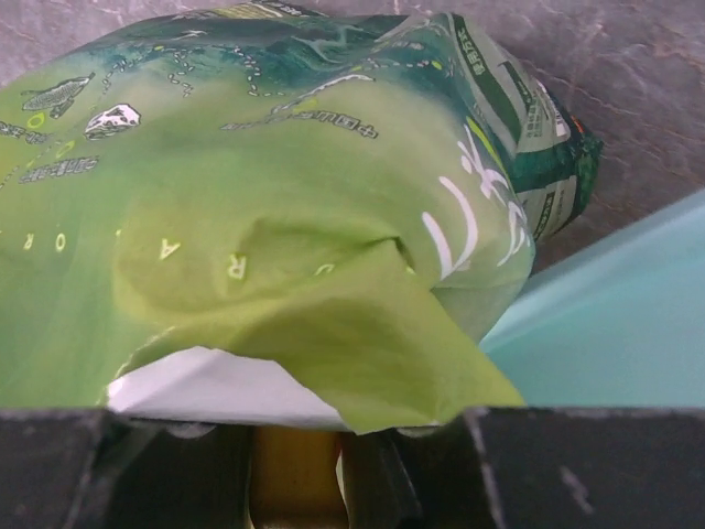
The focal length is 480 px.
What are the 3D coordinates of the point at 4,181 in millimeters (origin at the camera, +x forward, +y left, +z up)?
(123, 97, 23)

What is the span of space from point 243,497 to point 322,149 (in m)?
0.07

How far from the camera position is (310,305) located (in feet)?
0.22

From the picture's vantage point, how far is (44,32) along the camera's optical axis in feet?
1.20

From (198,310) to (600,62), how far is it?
0.23m

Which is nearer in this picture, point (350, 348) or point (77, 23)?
point (350, 348)

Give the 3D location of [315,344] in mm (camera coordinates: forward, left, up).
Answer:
(69, 5, -12)

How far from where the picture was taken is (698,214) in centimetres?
14.7

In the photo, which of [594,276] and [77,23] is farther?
[77,23]

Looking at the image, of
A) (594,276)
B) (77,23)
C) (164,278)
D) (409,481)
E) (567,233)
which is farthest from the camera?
(77,23)

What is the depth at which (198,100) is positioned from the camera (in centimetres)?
12.0

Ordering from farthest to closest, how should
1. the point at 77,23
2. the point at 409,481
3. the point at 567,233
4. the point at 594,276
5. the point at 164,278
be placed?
1. the point at 77,23
2. the point at 567,233
3. the point at 594,276
4. the point at 164,278
5. the point at 409,481

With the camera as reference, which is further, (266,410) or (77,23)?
(77,23)

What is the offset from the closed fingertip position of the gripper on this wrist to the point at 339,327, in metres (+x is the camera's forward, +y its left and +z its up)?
(-0.079, -0.015, 0.009)

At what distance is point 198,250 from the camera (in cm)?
7.6

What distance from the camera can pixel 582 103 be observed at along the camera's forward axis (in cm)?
23.3

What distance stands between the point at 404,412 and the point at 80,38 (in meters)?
0.41

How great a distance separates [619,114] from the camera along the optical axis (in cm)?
22.9

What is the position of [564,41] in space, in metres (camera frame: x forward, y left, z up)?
(0.229, -0.097, 0.103)

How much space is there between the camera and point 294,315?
6.7cm

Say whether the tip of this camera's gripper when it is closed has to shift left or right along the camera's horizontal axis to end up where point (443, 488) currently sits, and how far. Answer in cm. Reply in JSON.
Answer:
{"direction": "right", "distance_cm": 2.6}

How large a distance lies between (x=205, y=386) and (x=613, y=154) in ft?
0.76

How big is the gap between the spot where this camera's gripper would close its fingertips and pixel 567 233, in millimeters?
166

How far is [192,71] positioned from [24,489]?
12.4cm

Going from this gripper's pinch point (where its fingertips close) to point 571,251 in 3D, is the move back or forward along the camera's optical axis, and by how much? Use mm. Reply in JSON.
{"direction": "forward", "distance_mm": 104}

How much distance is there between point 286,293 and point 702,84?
22.8 centimetres

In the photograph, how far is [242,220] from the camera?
0.08m
